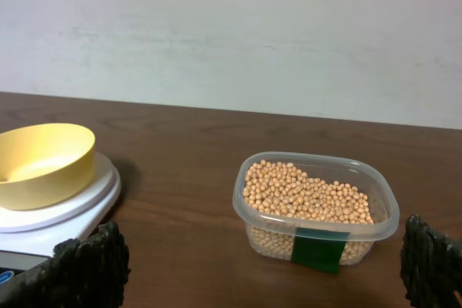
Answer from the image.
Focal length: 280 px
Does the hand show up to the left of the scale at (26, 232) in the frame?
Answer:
No
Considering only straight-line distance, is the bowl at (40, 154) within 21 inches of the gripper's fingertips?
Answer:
Yes
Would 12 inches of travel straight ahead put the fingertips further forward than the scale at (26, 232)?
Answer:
Yes
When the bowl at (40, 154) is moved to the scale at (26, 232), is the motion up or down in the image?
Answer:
down
